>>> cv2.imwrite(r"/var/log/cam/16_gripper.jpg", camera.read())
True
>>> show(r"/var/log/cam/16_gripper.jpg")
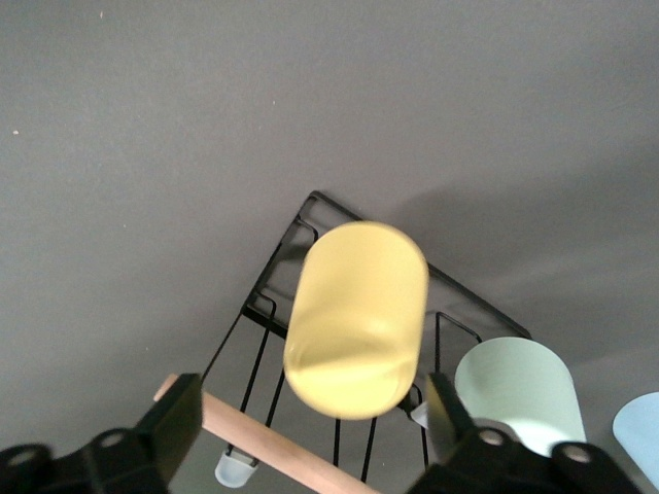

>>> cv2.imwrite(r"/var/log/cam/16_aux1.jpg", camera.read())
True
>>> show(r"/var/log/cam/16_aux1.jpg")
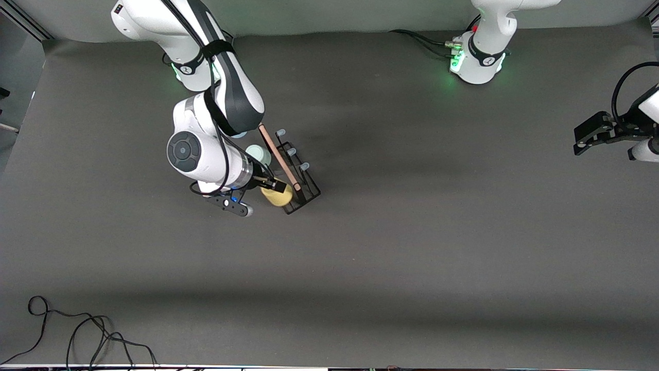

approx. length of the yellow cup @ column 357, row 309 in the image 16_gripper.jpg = 10 cm
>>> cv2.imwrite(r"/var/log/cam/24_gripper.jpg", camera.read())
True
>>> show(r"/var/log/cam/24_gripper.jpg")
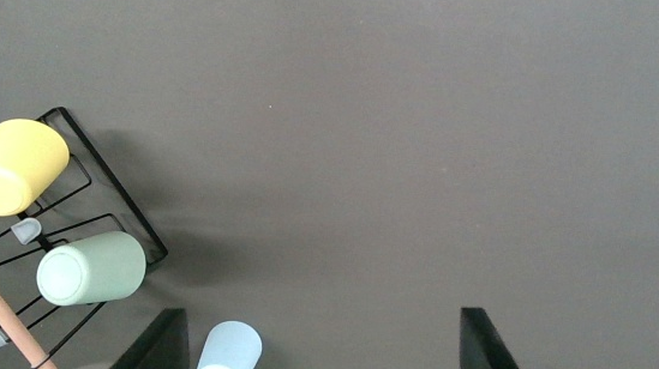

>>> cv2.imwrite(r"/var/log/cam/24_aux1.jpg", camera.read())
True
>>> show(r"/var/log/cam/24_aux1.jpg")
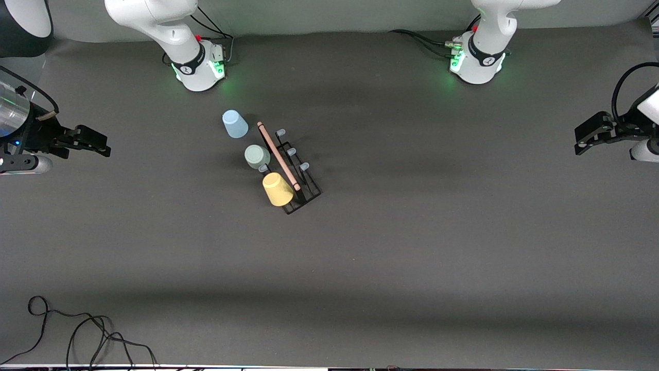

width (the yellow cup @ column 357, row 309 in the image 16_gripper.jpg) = 7 cm
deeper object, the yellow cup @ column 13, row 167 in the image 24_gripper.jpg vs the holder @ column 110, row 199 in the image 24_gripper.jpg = the holder
